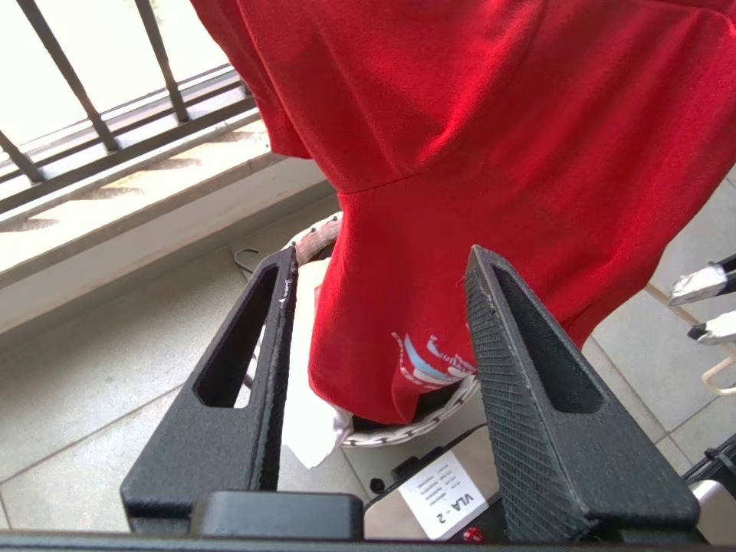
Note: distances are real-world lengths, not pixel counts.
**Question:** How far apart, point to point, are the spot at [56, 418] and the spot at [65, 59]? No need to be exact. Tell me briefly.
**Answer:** It comes to 68cm.

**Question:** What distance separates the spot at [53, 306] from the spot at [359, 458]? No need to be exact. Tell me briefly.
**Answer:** 68cm

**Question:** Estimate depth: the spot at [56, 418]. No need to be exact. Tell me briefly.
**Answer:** 95cm from the camera.

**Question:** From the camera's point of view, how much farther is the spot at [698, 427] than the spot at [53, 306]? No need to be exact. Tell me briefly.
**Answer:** That's about 15cm.

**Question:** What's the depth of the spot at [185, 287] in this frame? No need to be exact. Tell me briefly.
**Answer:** About 108cm.

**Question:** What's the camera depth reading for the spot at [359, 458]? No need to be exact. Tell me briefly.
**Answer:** It's roughly 99cm from the lens.

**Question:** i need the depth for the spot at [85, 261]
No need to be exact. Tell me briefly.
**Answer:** It's roughly 87cm from the lens.

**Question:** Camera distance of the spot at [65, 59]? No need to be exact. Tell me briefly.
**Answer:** 66cm.

